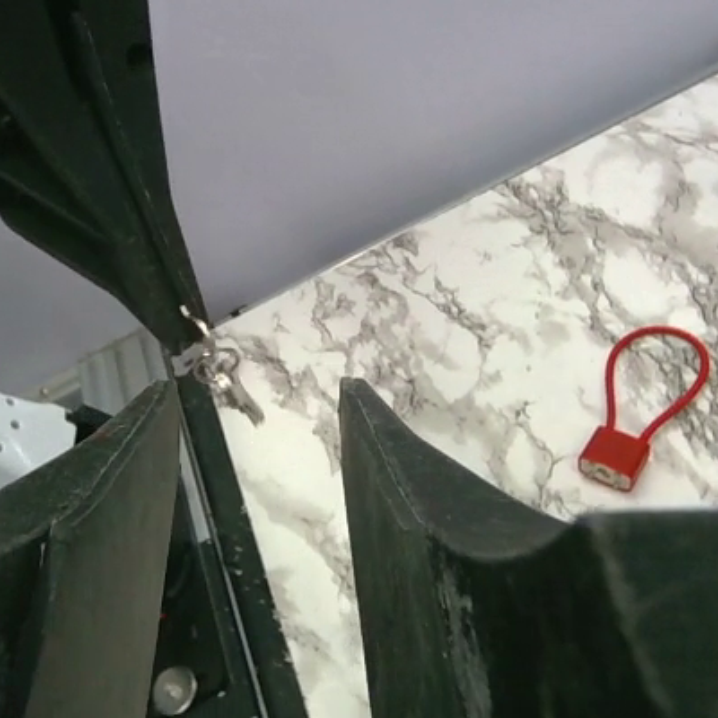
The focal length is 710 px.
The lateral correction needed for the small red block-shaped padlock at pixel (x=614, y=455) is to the right.
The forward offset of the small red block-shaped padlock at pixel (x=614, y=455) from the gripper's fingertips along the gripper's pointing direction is 12.6 centimeters.
